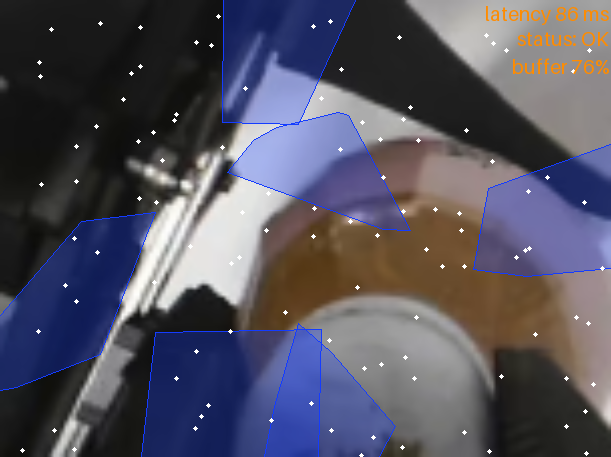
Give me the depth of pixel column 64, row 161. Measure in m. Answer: Roughly 0.144 meters from the viewpoint.
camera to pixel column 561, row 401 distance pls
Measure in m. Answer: The depth is 0.100 meters.
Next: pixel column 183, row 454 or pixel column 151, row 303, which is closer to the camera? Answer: That would be pixel column 183, row 454.
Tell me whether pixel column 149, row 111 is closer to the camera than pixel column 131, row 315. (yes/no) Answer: yes
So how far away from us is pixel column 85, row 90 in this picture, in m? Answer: The camera is 0.149 meters from pixel column 85, row 90.
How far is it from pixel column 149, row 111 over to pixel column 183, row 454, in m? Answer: Around 0.073 meters.
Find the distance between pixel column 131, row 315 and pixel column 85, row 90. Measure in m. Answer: Best guess: 0.053 meters.
